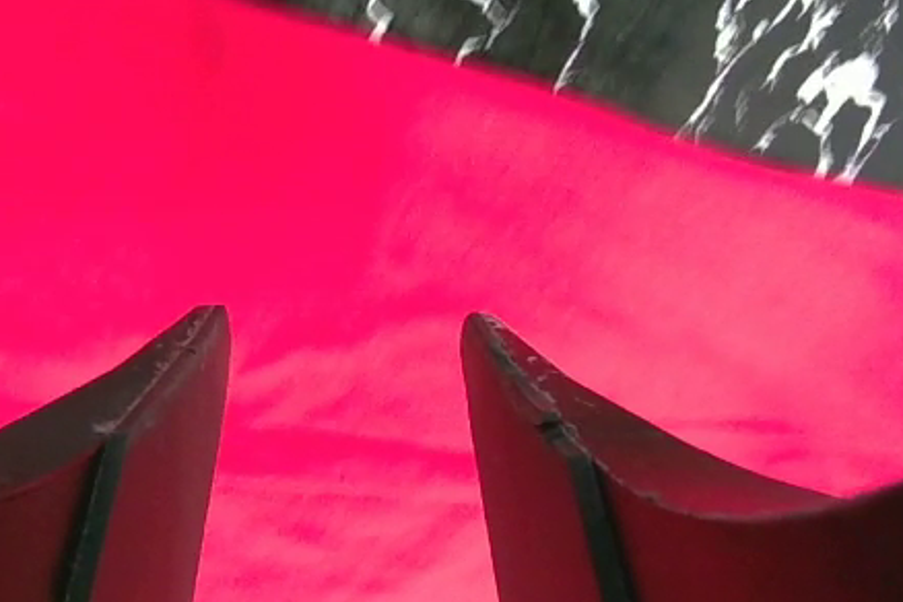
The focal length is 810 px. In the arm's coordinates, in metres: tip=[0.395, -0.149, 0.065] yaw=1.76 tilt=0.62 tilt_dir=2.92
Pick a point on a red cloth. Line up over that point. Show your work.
Red cloth: pixel (19, 149)
Going straight down, the gripper lands at: (292, 249)
Gap right in the picture ~ -0.059 m
Gap up in the picture ~ 0.028 m
Picture right, in the arm's axes = (cos(yaw), sin(yaw)) = (cos(1.76), sin(1.76)) = (-0.188, 0.982)
Picture up, in the arm's axes = (-sin(yaw), cos(yaw)) = (-0.982, -0.188)
Move = gap right * picture right + gap up * picture up = -0.059 * (-0.188, 0.982) + 0.028 * (-0.982, -0.188) = (-0.016, -0.063) m
Target = tip + move = (0.395, -0.149) + (-0.016, -0.063) = (0.379, -0.212) m
Length of the move = sqrt((-0.016)**2 + (-0.063)**2) = 0.065 m
Lined up before the move (within 0.02 m)? 0.065 >= 0.02, so no
